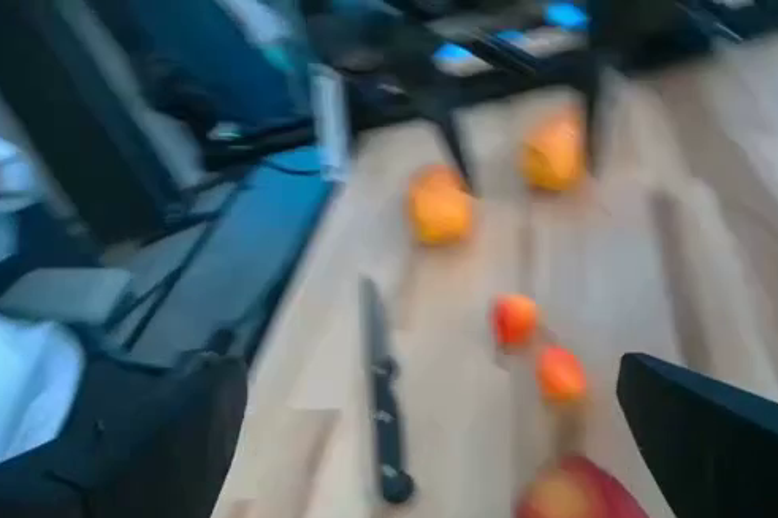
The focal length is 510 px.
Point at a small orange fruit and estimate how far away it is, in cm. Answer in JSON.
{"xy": [438, 197], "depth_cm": 43.2}
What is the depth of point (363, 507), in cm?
30.6
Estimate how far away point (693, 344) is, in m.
0.306
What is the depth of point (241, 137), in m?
0.775
